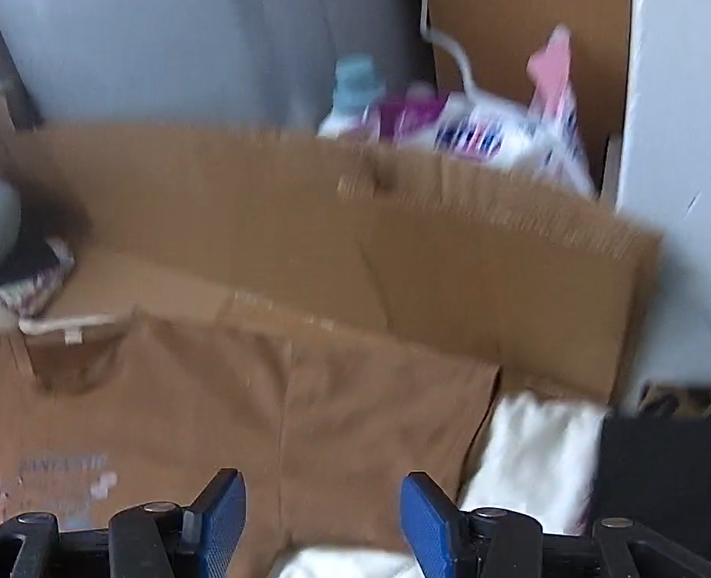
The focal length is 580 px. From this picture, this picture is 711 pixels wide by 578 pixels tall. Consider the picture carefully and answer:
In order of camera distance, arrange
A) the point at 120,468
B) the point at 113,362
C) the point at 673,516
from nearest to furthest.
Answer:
the point at 673,516, the point at 120,468, the point at 113,362

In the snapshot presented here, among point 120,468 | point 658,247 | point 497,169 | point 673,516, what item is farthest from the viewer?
point 120,468

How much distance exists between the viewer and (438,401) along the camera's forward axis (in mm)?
516

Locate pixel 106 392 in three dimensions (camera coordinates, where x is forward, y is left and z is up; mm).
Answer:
(587, 271, -109)

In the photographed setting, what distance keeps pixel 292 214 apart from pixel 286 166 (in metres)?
0.056

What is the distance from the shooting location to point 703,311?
1.305 ft

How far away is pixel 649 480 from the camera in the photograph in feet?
1.069

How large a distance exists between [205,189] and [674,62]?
47.4cm

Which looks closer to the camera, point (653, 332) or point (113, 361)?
point (653, 332)

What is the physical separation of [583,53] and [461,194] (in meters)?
0.321

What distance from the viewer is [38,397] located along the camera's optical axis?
59.0cm

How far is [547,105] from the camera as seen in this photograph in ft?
1.663

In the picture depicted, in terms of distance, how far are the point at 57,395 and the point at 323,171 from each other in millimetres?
390

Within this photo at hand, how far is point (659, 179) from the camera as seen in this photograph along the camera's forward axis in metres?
0.354

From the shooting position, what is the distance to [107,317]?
718 mm

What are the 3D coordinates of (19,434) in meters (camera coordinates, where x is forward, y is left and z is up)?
(0.557, 0.375, -0.156)

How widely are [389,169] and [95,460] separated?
1.304 ft

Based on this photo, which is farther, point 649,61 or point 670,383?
point 670,383

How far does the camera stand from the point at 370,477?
47.5cm

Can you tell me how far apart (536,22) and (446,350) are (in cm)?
39.5

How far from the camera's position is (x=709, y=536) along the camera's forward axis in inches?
11.11

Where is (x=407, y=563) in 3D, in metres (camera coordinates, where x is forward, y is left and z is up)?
(0.419, -0.042, -0.214)
